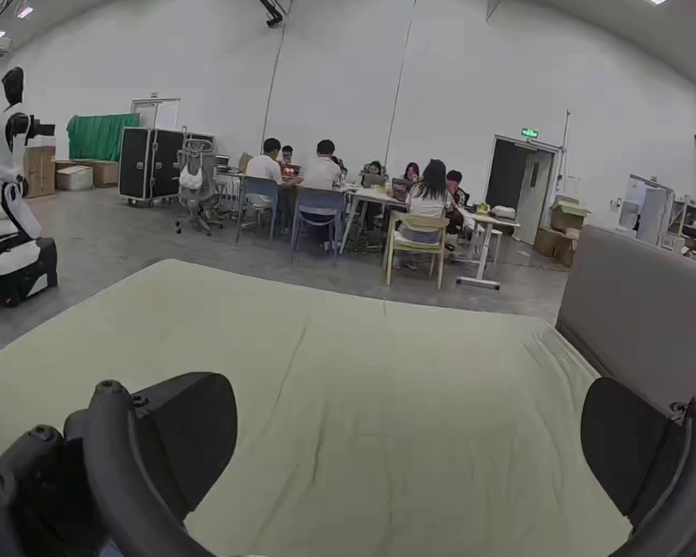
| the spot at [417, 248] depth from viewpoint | 2.9 metres |
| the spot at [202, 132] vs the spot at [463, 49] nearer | the spot at [463, 49] |
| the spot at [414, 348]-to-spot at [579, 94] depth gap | 3.4 metres |
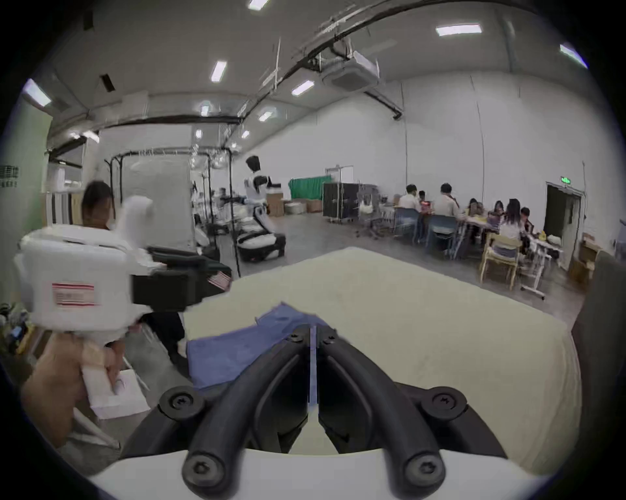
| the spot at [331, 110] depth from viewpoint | 7.2 metres |
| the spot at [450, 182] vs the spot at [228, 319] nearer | the spot at [228, 319] |
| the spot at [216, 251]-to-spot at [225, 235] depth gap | 2.3 metres |
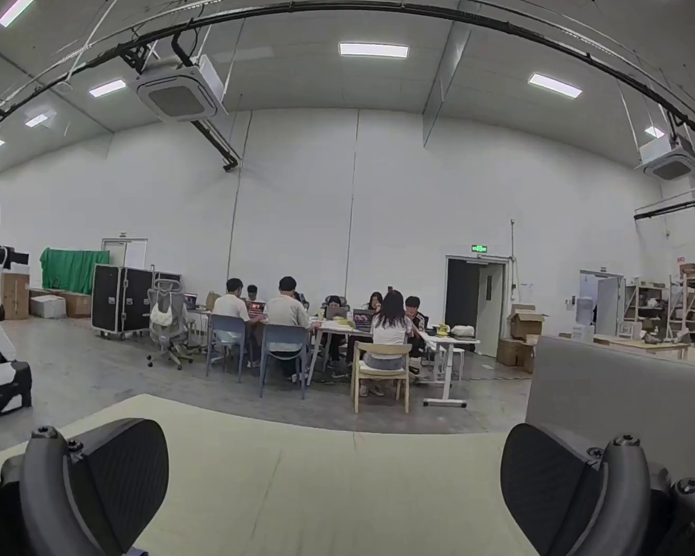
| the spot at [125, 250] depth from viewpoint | 6.4 metres |
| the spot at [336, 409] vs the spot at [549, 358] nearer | the spot at [549, 358] |
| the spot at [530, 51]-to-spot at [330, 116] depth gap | 2.8 metres |
